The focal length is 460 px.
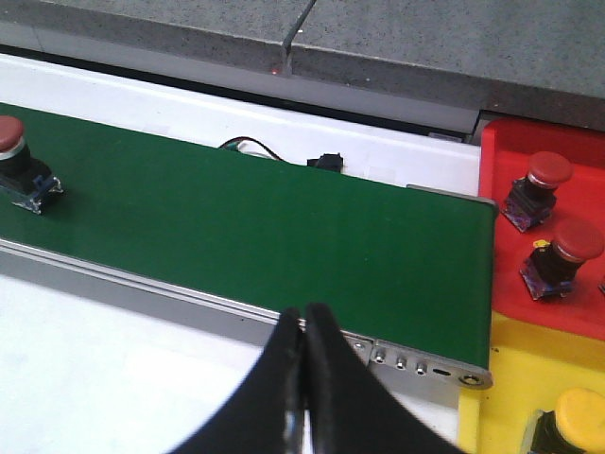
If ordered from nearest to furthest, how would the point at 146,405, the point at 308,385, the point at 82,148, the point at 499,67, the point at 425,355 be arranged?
the point at 308,385 → the point at 425,355 → the point at 146,405 → the point at 82,148 → the point at 499,67

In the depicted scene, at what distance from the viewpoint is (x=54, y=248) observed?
37.2 centimetres

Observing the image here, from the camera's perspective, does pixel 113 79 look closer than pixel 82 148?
No

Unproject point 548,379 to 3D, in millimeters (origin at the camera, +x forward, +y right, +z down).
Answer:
(370, 196, 129)

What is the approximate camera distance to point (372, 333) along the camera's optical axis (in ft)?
1.06

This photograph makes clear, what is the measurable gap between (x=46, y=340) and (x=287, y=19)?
421mm

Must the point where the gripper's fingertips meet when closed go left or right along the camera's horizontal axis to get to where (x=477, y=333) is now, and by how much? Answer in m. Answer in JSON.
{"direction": "right", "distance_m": 0.120}

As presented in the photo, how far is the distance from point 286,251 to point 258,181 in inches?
3.15

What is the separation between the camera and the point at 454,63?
0.49 m

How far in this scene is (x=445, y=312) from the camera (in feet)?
1.09

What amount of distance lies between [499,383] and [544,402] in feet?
0.11

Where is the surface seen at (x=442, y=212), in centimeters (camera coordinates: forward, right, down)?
(39.1, 12.0, -0.3)

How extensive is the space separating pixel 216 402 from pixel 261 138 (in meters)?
0.30

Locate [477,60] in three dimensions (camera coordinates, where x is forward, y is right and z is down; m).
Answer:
(0.494, 0.188, -0.164)

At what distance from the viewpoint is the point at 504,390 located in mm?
365

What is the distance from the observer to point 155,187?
412 millimetres

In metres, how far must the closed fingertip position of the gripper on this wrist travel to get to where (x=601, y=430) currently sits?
0.26

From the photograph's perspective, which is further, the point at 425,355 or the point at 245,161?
the point at 245,161

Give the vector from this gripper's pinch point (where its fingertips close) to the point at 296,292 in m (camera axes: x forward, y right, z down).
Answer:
(0.230, -0.005, 0.025)

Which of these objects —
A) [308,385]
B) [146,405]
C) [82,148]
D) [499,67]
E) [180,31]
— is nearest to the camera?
[308,385]

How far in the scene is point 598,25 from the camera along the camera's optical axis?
539 millimetres

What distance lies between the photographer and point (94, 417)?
35.9 centimetres

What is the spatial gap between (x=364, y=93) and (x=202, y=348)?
337 millimetres

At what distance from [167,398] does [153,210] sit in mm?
152

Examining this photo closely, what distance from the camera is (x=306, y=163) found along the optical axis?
1.737ft

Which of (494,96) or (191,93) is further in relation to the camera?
(191,93)

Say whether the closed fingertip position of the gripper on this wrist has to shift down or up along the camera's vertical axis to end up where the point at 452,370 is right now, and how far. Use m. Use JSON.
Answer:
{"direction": "down", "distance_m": 0.071}
